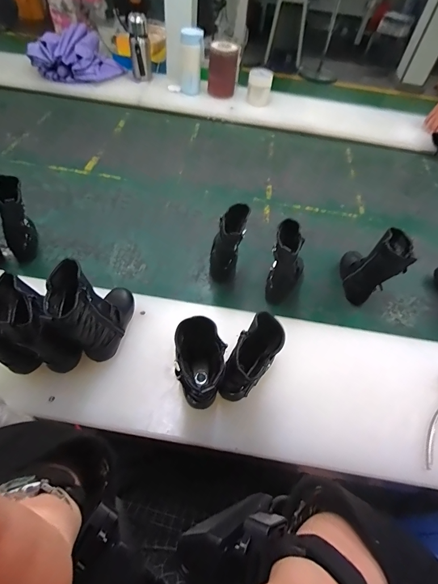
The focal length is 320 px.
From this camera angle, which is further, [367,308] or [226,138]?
[226,138]

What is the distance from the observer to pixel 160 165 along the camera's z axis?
97.0 centimetres

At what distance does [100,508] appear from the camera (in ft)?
0.639

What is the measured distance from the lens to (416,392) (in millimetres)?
522

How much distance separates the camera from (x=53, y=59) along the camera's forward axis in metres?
1.120

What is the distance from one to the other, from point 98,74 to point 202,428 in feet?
4.283

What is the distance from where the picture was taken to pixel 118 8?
1804 mm

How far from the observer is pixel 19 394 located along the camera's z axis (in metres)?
0.456

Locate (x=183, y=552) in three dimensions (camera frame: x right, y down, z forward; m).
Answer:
(-0.019, 0.143, 0.173)

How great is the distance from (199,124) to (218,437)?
1076 millimetres

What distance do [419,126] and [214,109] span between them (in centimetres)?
77.0

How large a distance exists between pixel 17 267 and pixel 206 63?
3.430ft

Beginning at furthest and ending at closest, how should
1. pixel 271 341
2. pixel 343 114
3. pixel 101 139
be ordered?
pixel 343 114
pixel 101 139
pixel 271 341

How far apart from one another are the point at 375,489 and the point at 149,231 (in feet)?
2.273

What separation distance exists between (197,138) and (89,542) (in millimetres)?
1144

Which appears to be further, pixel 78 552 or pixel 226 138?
pixel 226 138

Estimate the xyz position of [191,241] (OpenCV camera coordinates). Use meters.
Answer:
(-0.069, -0.128, 0.794)

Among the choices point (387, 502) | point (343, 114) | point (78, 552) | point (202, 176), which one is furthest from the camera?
point (343, 114)

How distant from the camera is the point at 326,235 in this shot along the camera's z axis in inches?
32.19

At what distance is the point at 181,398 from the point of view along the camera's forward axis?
1.593ft

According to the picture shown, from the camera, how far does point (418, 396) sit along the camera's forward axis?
517mm

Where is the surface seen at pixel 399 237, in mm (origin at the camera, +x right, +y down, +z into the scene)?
(348, -106, 610)

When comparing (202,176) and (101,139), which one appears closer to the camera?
(202,176)
